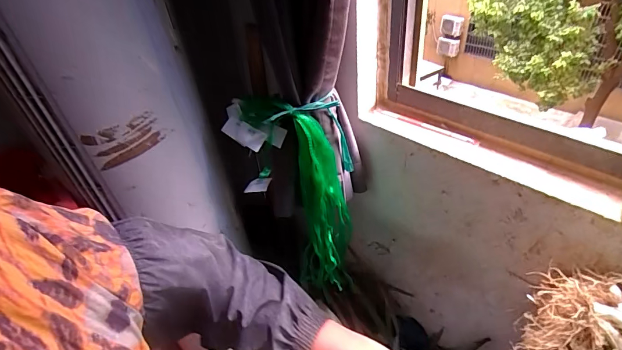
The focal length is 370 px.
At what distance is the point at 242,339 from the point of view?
0.381 metres

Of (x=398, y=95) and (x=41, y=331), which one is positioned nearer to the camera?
(x=41, y=331)

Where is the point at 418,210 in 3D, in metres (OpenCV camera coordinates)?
(0.241, 0.079, 0.830)

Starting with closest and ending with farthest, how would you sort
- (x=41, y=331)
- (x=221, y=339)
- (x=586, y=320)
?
(x=41, y=331), (x=221, y=339), (x=586, y=320)

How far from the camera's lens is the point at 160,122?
69.4 centimetres

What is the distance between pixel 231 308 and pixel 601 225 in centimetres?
55.4

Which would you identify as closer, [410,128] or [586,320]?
[586,320]

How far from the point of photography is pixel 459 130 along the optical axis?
721mm

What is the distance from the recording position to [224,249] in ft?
1.343

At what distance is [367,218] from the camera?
975mm

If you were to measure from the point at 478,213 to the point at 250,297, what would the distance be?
1.682ft

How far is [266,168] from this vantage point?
0.784 metres

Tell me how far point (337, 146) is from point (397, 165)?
0.452 ft

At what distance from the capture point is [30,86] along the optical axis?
58.4 cm

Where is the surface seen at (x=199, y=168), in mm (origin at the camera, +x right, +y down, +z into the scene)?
(-247, -15, 823)

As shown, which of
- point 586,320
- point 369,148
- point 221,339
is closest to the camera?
point 221,339

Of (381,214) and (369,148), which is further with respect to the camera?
(381,214)

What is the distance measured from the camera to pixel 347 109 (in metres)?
0.778

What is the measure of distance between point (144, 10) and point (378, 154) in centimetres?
51.9

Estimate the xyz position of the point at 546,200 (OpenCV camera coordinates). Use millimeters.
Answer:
(382, 41, 602)

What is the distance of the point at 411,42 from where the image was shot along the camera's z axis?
0.766 metres

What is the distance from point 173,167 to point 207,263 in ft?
1.463

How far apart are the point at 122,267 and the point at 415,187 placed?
25.34 inches
